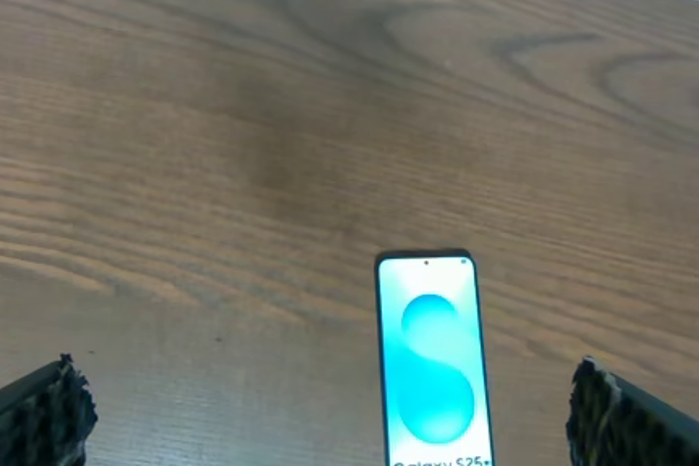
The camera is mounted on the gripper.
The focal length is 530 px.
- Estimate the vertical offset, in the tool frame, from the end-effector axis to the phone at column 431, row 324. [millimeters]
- down by 163 mm
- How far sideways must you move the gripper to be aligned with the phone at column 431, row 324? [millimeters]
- right by 68 mm
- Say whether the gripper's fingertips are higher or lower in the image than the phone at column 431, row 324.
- lower
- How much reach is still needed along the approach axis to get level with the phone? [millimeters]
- 232 mm
